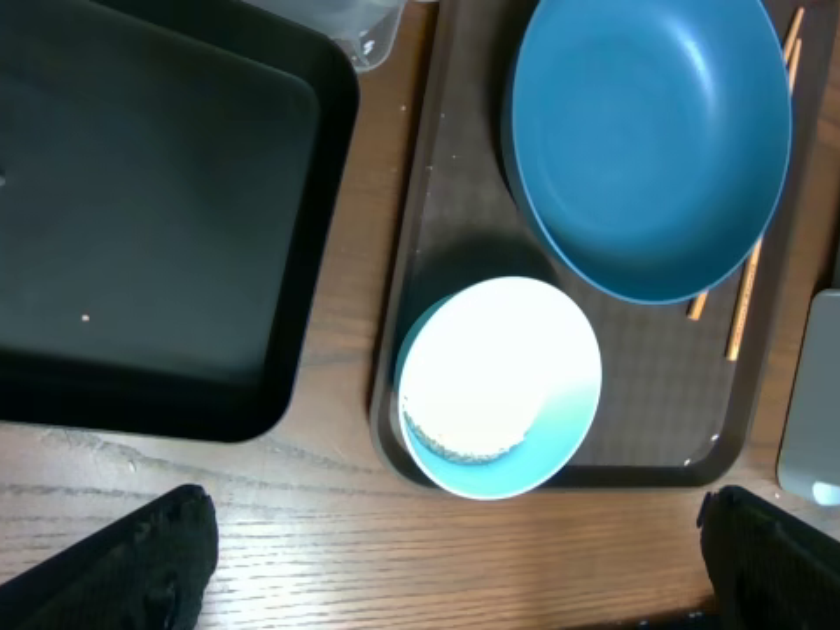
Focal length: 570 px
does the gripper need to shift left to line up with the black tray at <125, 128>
Yes.
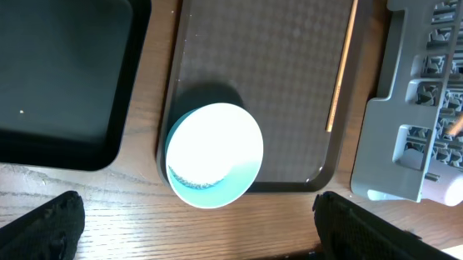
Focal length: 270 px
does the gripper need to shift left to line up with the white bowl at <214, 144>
No.
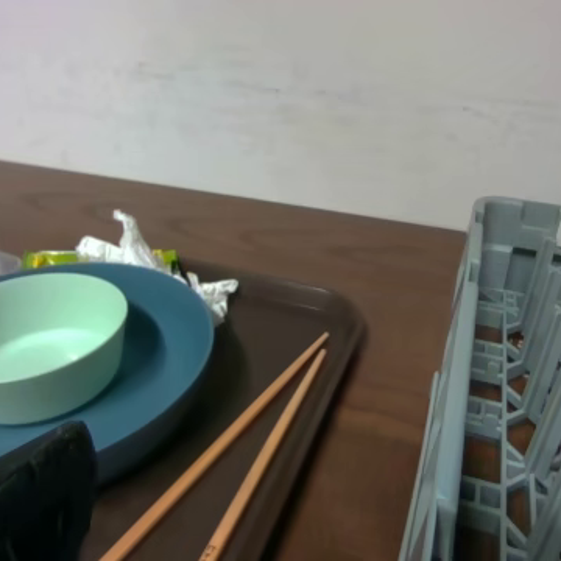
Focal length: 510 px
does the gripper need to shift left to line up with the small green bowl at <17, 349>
Yes.
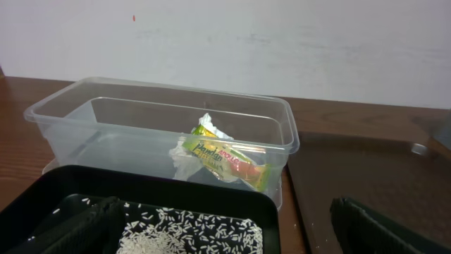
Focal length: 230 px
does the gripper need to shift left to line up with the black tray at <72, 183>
Yes.
